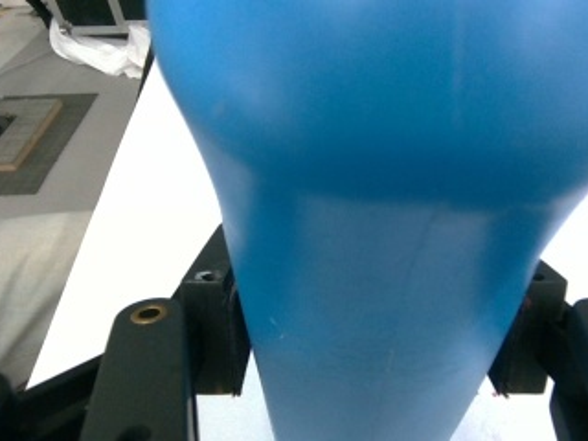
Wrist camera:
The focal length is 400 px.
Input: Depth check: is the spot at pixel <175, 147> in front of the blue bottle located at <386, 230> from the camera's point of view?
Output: Nope
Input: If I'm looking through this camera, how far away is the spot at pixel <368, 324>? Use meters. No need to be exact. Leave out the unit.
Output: 0.06
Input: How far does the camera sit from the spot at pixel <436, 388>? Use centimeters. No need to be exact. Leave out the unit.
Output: 7
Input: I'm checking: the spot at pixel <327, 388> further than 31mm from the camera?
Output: Yep
